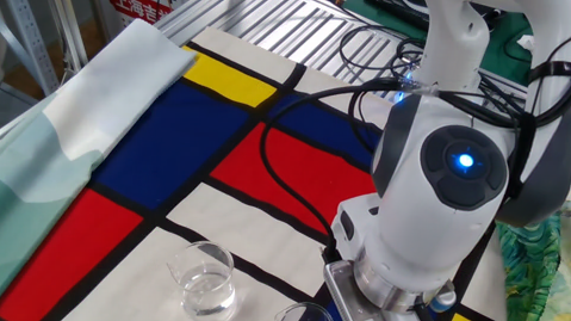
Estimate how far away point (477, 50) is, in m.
0.972
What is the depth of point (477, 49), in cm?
97.0
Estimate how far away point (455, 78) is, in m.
1.013
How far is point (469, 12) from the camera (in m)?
0.961
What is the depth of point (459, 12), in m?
0.925
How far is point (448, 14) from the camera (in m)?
0.918
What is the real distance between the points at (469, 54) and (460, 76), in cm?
5.2
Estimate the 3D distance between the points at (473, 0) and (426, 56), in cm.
15.1
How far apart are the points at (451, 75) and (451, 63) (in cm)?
2.7
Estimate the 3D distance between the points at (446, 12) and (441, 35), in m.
0.049
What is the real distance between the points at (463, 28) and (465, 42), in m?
0.025
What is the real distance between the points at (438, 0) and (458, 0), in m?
0.034
